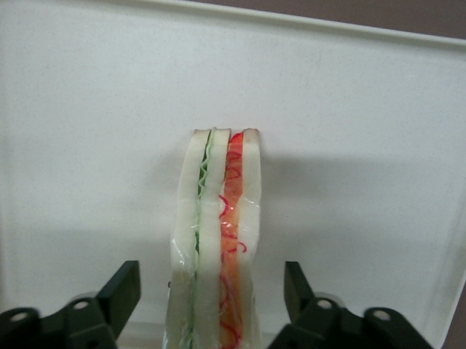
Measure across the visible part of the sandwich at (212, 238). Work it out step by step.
Physical size ≈ 4.6 cm
Edge pixels: (171, 238), (258, 238)
Size in the image = 258 − 171 = 87 px
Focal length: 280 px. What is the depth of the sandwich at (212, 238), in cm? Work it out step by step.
Distance = focal length × physical size ÷ size in the image = 280 × 4.6 ÷ 87 = 14.8 cm
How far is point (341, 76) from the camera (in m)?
0.195
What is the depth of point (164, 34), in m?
0.186
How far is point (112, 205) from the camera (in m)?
0.213
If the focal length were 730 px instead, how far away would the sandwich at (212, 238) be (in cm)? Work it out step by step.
Distance = focal length × physical size ÷ size in the image = 730 × 4.6 ÷ 87 = 38.6 cm
